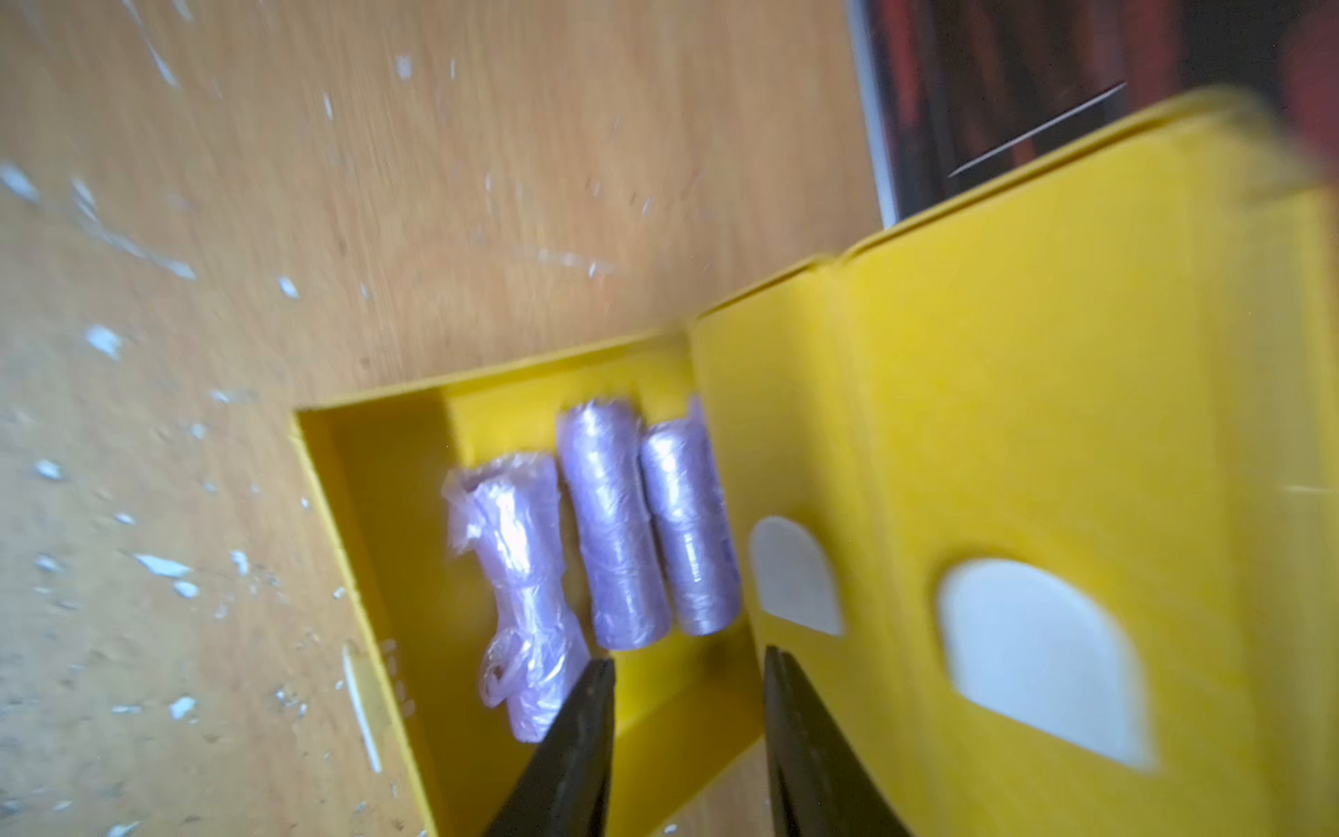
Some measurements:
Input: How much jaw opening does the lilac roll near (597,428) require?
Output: 3.4 cm
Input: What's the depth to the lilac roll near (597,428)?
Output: 21.6 cm
